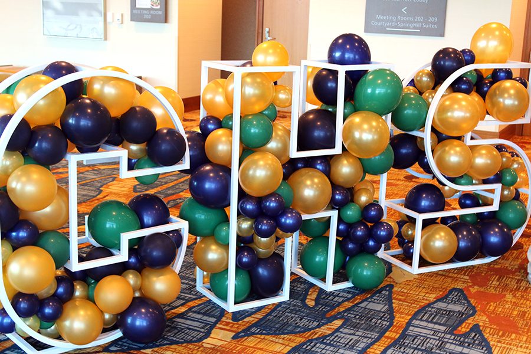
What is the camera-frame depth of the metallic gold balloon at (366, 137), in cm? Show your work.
Edge pixels: (341, 134), (390, 134)
Actual span across the line of sight ~ 24.2 cm
Span in the image = 390 - 341 = 49 px
Focal length ~ 630 px
Depth = focal length * actual span / span in the image = 630 * 24.2 / 49 = 311.1 cm
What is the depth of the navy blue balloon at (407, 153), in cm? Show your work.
Edge pixels: (404, 133), (404, 169)
Actual span across the line of sight ~ 21.3 cm
Span in the image = 169 - 133 = 36 px
Depth = focal length * actual span / span in the image = 630 * 21.3 / 36 = 372.8 cm
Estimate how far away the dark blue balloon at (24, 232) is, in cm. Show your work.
Edge pixels: (13, 247), (35, 225)
Actual span across the line of sight ~ 12.4 cm
Span in the image = sqrt((35 - 13)**2 + (247 - 225)**2) = 31 px
Depth = focal length * actual span / span in the image = 630 * 12.4 / 31 = 252.0 cm
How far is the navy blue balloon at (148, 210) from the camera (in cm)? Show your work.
Edge pixels: (128, 205), (167, 205)
Actual span across the line of sight ~ 17.7 cm
Span in the image = 167 - 128 = 39 px
Depth = focal length * actual span / span in the image = 630 * 17.7 / 39 = 285.9 cm
